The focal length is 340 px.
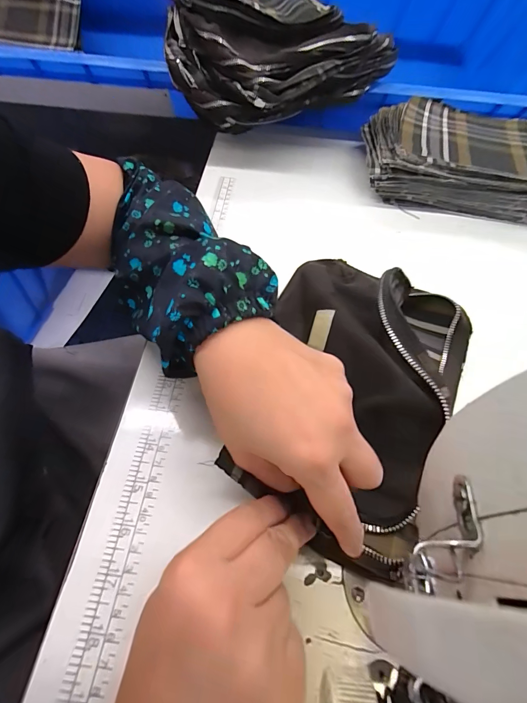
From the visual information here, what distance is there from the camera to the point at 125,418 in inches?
10.42

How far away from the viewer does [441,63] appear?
0.656m

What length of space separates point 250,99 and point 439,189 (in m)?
0.261

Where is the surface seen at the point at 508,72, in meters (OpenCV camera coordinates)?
(0.455, -0.522, 0.582)

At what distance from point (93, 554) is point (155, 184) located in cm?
27.6

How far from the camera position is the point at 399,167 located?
39.5 centimetres

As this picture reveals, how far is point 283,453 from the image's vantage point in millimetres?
184

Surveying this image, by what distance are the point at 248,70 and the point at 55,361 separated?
0.436 metres

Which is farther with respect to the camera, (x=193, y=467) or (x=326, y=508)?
(x=193, y=467)

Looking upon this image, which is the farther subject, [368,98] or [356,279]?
[368,98]

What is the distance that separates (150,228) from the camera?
0.822ft

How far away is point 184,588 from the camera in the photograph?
0.159m

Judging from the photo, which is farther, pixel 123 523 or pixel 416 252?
pixel 416 252

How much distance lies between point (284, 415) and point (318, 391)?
2.5 cm

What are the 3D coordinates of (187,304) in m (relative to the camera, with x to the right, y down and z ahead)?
(-0.045, -0.029, 0.192)

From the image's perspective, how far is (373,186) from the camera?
1.381 feet

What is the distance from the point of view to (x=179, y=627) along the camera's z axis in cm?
15.3

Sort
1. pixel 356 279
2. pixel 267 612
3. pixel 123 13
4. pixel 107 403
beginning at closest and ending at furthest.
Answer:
pixel 267 612 < pixel 356 279 < pixel 107 403 < pixel 123 13

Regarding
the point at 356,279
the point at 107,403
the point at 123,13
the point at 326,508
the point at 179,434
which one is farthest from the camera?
the point at 123,13

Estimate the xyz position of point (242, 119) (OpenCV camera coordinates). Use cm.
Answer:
(-2.8, -30.8, 41.0)

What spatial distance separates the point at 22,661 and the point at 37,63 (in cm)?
71.2

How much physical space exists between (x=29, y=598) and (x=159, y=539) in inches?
8.72

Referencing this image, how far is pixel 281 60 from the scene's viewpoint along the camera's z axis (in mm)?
384
